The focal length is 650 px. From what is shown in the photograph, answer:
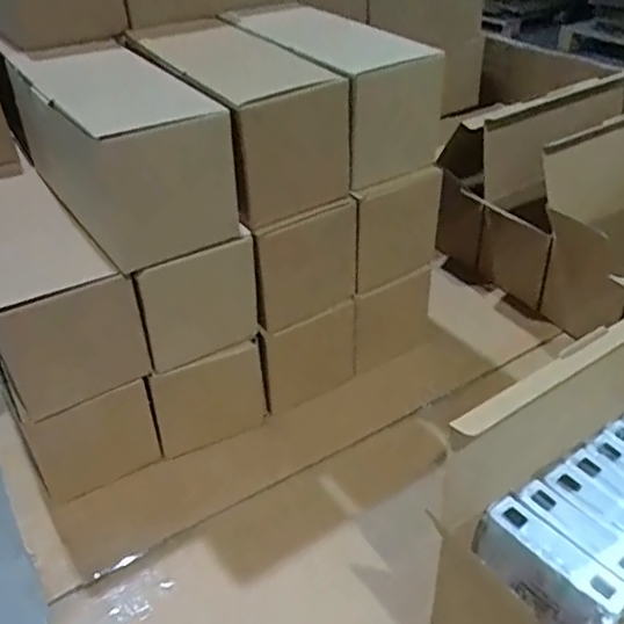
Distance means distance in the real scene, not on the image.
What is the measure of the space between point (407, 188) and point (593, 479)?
277 millimetres

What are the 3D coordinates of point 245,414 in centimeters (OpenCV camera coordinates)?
(-5.9, 9.1, 57.9)

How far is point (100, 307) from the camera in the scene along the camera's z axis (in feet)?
1.484

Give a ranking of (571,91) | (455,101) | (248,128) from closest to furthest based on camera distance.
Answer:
1. (248,128)
2. (571,91)
3. (455,101)

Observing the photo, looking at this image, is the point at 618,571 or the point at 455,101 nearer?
the point at 618,571

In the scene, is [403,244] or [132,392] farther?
[403,244]

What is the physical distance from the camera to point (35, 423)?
47.3 cm

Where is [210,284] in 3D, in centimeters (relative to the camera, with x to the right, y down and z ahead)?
(-8.8, -2.4, 56.1)

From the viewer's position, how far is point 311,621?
44.7cm

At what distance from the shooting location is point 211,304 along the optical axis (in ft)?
1.909

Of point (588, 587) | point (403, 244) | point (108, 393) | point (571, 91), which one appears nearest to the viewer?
point (588, 587)

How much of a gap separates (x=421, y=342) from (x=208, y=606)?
317 millimetres

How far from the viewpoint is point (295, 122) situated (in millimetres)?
462

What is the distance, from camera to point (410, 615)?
0.440 meters

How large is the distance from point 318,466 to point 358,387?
0.099 metres

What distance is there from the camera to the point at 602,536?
0.385m

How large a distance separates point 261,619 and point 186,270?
0.267 meters

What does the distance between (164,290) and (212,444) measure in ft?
0.484

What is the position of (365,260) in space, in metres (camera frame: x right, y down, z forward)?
(0.048, -0.046, 0.577)

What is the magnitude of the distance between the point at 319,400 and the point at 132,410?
0.176m

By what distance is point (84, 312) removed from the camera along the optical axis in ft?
1.465

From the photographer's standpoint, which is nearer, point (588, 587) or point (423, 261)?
point (588, 587)

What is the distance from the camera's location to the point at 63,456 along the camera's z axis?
50.4 centimetres
